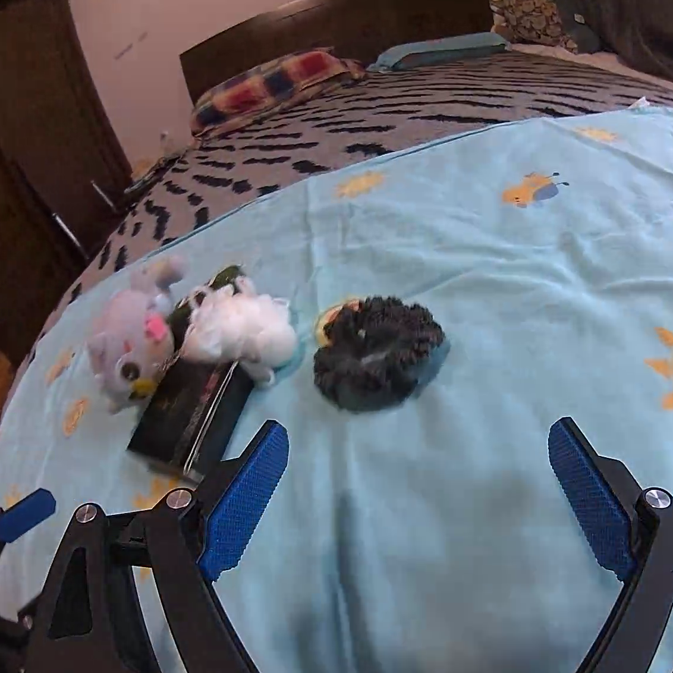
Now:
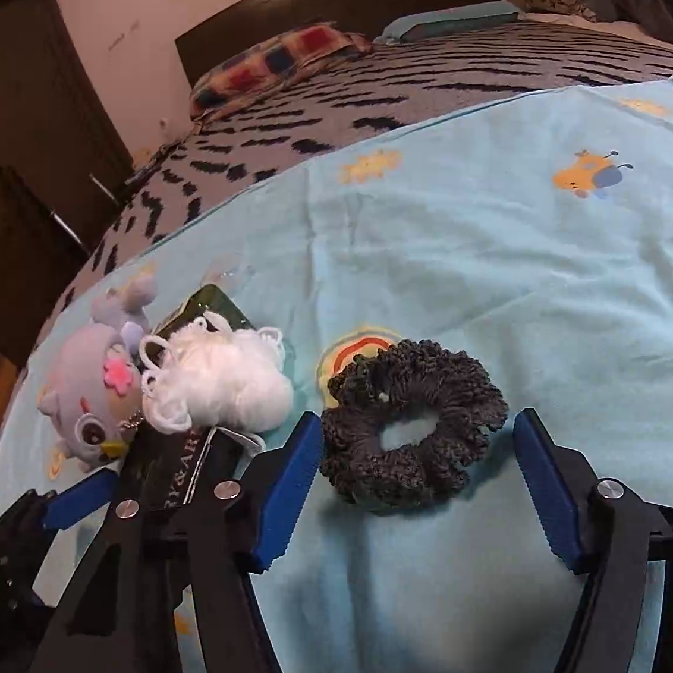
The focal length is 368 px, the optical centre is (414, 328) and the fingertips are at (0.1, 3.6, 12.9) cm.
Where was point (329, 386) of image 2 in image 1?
[324, 329]
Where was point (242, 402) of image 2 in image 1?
[260, 339]
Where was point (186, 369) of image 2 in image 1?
[220, 314]
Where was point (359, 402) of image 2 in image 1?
[345, 335]
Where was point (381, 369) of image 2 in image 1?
[360, 314]
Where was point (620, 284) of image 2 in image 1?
[538, 264]
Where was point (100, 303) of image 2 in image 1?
[138, 276]
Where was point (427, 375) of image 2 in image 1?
[392, 317]
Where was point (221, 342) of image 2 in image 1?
[246, 299]
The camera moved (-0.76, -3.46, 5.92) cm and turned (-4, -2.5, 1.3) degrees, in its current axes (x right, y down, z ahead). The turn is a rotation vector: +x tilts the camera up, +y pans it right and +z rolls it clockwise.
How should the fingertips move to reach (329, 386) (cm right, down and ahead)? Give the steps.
Match in image 1: (324, 329)
Lens distortion: small
With the camera's turn undone = (324, 329) rotated by (4, 2.5, -1.3) degrees = (340, 305)
Disparity in y = 305 - 386 = -81 px
Pixels from centre = 305 - 328 = -23 px
Depth = (focal length × move down - pixels from centre × move ahead) / disparity = (368 × (-3.46) - (-23) × 5.92) / (-81) = (-1273.28 - (-136.16)) / (-81) = -1137.12 / (-81) = 14.0 cm
Right of the camera = (x - centre x) × depth / focal length = (329 - 414) × 14.0 / 368 = -3.2 cm
Down from the camera = (y - centre y) × depth / focal length = (386 - 328) × 14.0 / 368 = 2.2 cm
From the fingertips = (right, down, depth) - fingertips = (-3.2, 2.2, 14.0) - (0.1, 3.6, 12.9) = (-3.3, -1.4, 1.1) cm
If I closed now, would that point be between the fingertips? maybe
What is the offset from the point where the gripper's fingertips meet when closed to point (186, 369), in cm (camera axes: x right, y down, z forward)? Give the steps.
Match in image 1: (220, 314)
Lens distortion: too large to triangulate
Depth ≈ 12.6 cm
Right of the camera ≈ -9.1 cm
Down from the camera ≈ 1.6 cm
From the fingertips = (right, down, depth) - fingertips = (-9.1, 1.6, 12.6) - (0.1, 3.6, 12.9) = (-9.2, -2.0, -0.3) cm
If I closed now, would that point be between the fingertips? no
